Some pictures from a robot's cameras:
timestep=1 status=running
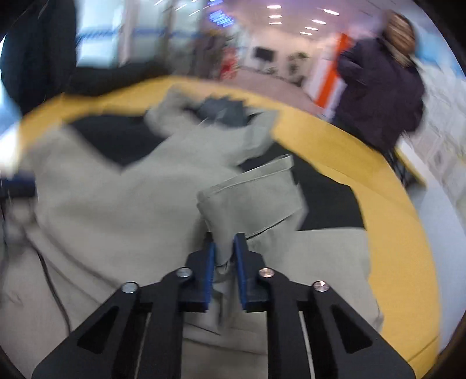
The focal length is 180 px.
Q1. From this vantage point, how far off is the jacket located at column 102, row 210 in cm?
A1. Approx. 13.6 centimeters

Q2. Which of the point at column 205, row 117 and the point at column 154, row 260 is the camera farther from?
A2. The point at column 205, row 117

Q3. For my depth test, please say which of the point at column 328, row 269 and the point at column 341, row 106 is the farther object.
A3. The point at column 341, row 106

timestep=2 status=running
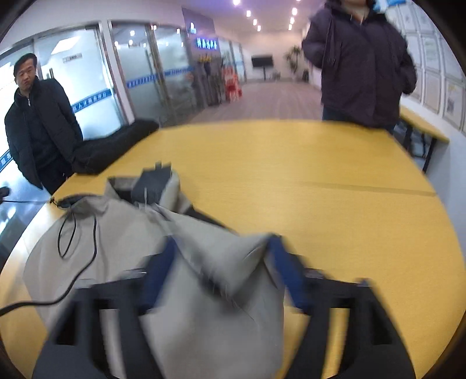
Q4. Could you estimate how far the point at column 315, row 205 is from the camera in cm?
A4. Approx. 27.4 centimeters

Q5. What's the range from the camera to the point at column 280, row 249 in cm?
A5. Approx. 8.8 centimeters

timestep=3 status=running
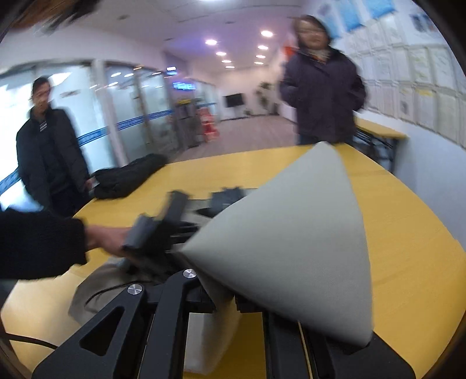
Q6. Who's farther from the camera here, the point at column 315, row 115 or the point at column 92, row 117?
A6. The point at column 92, row 117

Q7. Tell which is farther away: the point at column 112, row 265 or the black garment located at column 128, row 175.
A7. The black garment located at column 128, row 175

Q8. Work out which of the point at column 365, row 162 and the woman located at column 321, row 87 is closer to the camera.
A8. The point at column 365, row 162

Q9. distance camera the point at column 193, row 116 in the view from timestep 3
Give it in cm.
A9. Approx. 458.1 centimeters

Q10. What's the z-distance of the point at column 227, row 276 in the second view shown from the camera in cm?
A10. Approx. 15.0 centimeters

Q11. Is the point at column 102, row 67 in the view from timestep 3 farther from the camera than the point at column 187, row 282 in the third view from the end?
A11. Yes

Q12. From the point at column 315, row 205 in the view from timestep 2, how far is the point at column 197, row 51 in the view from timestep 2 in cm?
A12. Approx. 478.6 centimeters

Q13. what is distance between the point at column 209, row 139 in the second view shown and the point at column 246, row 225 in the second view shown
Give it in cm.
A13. Approx. 37.4 centimeters

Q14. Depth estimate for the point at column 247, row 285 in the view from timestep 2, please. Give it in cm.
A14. Approx. 16.2 centimeters

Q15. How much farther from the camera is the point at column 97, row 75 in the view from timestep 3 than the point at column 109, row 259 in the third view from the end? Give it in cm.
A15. 156.1 centimeters

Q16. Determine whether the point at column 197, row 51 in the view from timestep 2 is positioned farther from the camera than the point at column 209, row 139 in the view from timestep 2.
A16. Yes

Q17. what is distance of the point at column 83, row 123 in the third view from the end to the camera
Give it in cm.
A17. Approx. 23.1 centimeters

